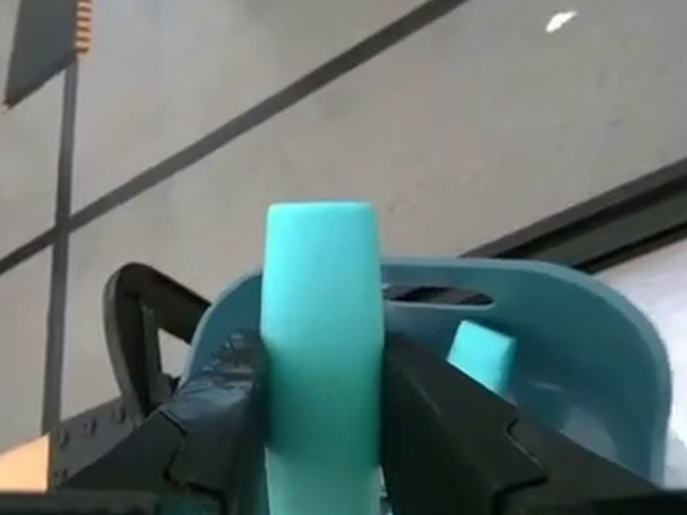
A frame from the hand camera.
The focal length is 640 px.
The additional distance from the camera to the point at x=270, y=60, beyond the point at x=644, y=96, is 0.52 m.
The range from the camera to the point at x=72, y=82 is 2.18 m.
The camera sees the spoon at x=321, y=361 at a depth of 0.10 m.
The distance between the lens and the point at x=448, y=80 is 1.41 m.
